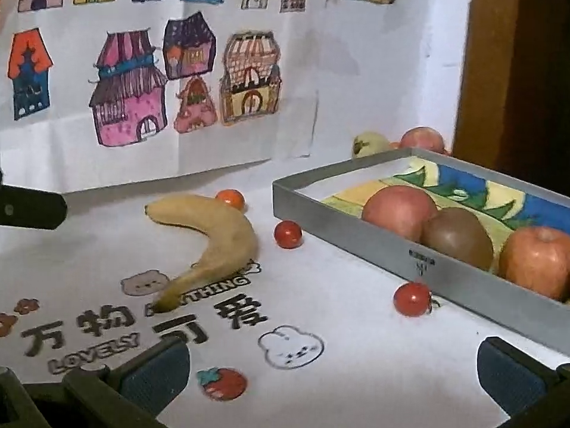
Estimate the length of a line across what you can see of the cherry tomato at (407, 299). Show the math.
True size ≈ 2.7 cm
Edge pixels: (393, 299), (430, 299)
Size in pixels = 430 - 393 = 37 px
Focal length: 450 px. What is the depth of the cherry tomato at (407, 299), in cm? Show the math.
Distance from the camera = focal length * true size / size in pixels = 450 * 2.7 / 37 = 32.8 cm
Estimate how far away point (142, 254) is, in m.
0.366
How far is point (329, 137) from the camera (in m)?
0.590
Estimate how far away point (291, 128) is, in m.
0.537
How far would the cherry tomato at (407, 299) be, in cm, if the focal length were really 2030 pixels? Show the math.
Distance from the camera = focal length * true size / size in pixels = 2030 * 2.7 / 37 = 148.1 cm
